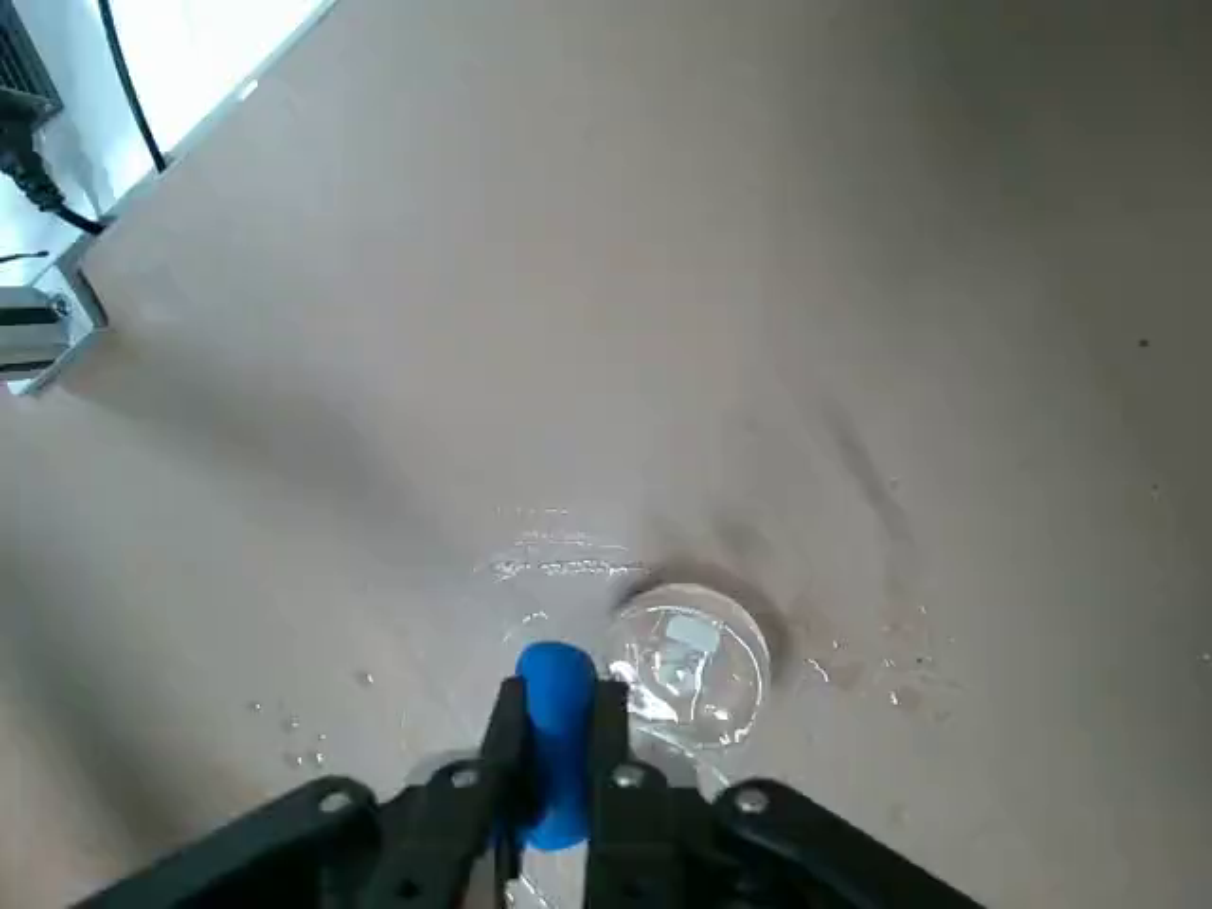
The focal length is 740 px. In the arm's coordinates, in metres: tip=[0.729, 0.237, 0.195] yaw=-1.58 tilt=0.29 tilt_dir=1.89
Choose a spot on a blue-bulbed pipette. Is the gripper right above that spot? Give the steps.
Blue-bulbed pipette: pixel (553, 730)
Where the gripper would land: (704, 495)
Gap right in the image ≈ 0.004 m
Gap up in the image ≈ 0.009 m, after correcting for the viewing angle (in raw pixels, the point is below the landing spot)
Image right, in the arm's axes = (cos(yaw), sin(yaw)) = (cos(-1.58), sin(-1.58)) = (-0.009, -1.000)
Image up, in the arm's axes = (-sin(yaw), cos(yaw)) = (1.000, -0.009)
Move = gap right * image right + gap up * image up = 0.004 * (-0.009, -1.000) + 0.009 * (1.000, -0.009) = (0.009, -0.004) m
Target = tip + move = (0.729, 0.237) + (0.009, -0.004) = (0.738, 0.233) m
Distance to move = sqrt(0.009^2 + (-0.004)^2) = 0.010 m
Lined up (within 0.02 m)? 0.010 < 0.02, so yes
